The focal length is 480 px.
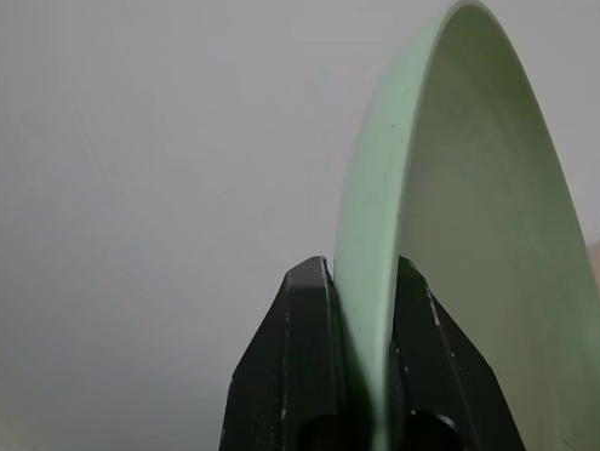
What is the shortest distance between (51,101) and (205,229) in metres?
0.323

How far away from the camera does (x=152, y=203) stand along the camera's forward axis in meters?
0.769

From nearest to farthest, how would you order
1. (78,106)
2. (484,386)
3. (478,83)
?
1. (484,386)
2. (478,83)
3. (78,106)

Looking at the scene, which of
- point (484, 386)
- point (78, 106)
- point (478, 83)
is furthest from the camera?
point (78, 106)

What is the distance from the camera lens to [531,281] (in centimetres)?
19.3

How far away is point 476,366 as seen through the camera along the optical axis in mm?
62

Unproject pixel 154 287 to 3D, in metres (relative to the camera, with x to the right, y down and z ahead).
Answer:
(-0.260, 0.112, 0.848)

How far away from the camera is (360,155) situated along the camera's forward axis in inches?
3.27

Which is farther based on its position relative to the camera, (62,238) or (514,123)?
(62,238)

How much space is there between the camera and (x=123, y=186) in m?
0.776

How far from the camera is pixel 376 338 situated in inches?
2.58

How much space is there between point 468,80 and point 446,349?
0.112 m

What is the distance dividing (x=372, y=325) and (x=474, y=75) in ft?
0.375

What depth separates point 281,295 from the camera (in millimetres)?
75

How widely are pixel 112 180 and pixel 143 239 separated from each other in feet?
0.362

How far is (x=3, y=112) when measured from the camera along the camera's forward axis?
2.631 feet

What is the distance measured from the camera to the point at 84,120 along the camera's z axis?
29.77 inches

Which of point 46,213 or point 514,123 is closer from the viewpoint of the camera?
point 514,123

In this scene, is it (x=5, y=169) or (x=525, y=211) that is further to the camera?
(x=5, y=169)

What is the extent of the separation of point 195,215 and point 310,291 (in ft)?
2.289

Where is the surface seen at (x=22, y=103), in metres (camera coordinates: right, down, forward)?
(-0.456, -0.200, 0.781)

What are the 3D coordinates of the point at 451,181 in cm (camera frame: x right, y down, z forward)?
(4.9, -1.4, 15.6)

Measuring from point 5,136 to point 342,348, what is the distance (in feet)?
3.059
